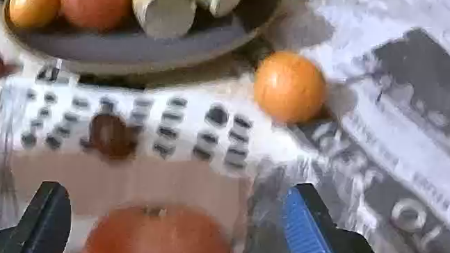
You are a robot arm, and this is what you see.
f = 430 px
Hey, how wide's the small orange seen at (289,89)? No need to be exact. Answer in a sentence. -> The real-world width of the small orange seen at (289,89) is close to 35 mm.
between the small orange seen at (289,89) and the dark round plate which is further from camera
Answer in a sentence. -> Of the small orange seen at (289,89) and the dark round plate, the more distant from the viewpoint is the dark round plate.
